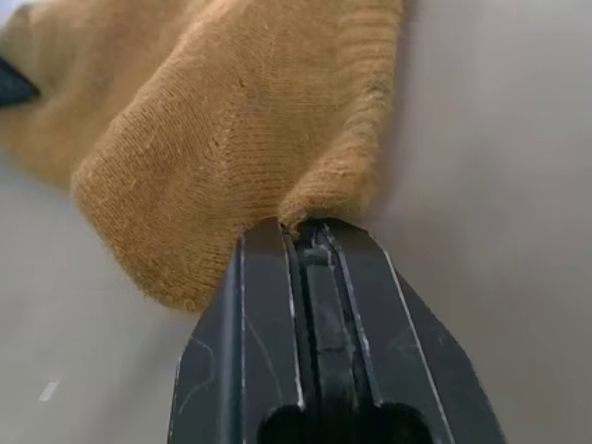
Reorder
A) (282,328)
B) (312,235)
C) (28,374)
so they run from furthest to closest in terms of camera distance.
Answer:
(28,374)
(312,235)
(282,328)

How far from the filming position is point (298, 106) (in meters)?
0.111

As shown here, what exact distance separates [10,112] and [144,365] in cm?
11.5

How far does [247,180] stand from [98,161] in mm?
35

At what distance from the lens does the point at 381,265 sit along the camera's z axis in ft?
0.250

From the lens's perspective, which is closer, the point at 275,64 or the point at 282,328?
the point at 282,328

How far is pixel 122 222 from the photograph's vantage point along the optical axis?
0.360ft

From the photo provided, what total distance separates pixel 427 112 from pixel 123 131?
64 millimetres

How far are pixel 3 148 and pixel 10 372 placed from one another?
0.082 m

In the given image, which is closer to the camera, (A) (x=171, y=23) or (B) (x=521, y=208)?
(B) (x=521, y=208)

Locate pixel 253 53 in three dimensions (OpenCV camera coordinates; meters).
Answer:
(-0.009, -0.036, 0.114)

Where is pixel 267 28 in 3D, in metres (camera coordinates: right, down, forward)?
(-0.006, -0.042, 0.116)

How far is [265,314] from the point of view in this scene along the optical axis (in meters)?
0.067

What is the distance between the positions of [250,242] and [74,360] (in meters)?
0.086

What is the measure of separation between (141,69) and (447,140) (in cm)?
9.0

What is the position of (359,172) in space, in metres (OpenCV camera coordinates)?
(0.011, -0.009, 0.099)

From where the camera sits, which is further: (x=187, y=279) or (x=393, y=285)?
(x=187, y=279)

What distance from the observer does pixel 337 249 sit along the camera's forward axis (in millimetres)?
80

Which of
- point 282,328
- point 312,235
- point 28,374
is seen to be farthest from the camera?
point 28,374

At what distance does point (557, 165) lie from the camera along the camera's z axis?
0.105m

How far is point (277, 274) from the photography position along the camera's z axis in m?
0.073

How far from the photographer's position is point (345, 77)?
0.365ft

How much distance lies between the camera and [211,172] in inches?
4.26
